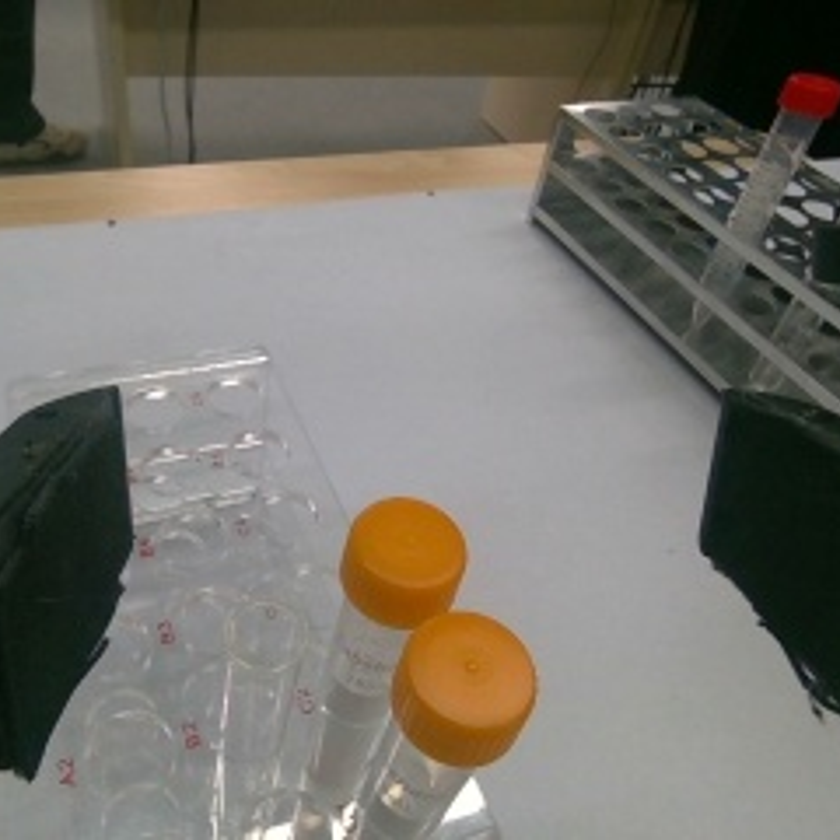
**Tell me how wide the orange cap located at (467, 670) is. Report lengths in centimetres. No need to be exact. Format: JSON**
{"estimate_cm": 2}

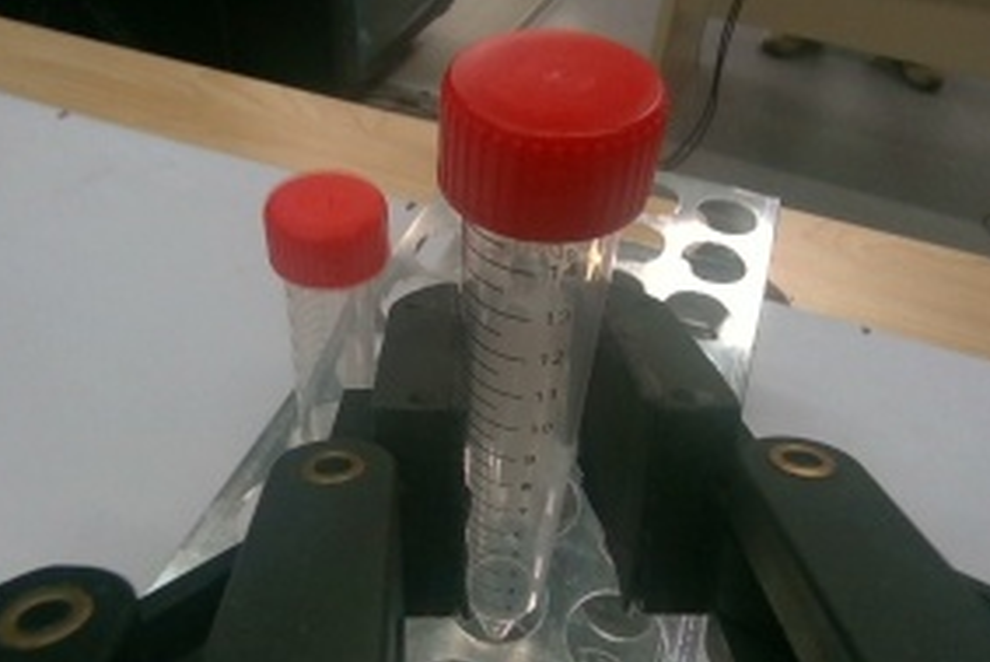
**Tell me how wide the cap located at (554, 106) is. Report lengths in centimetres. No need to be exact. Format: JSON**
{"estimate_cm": 2}

